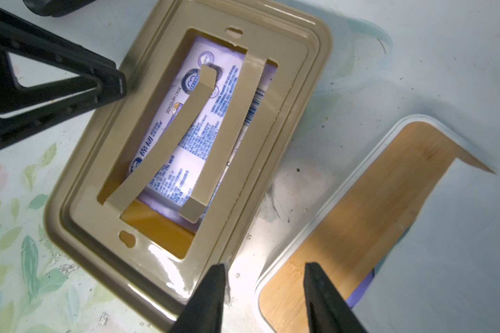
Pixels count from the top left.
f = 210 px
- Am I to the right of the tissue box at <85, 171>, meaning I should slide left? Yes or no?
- yes
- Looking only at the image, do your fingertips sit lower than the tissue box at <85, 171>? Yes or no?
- yes
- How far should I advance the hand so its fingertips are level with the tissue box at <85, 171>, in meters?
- 0.088 meters
